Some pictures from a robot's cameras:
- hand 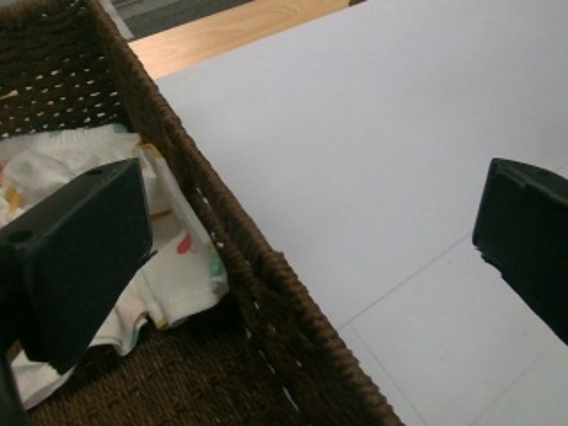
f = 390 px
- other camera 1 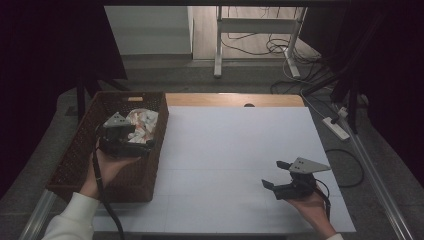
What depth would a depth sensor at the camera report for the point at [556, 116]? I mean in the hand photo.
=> 38.8cm.
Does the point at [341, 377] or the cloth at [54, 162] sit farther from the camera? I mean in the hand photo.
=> The cloth at [54, 162].
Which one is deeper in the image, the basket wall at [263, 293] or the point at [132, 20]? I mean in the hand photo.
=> The point at [132, 20].
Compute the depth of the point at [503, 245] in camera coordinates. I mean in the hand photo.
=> 8.7cm.
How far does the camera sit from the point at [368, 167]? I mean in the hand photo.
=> 33.9cm.
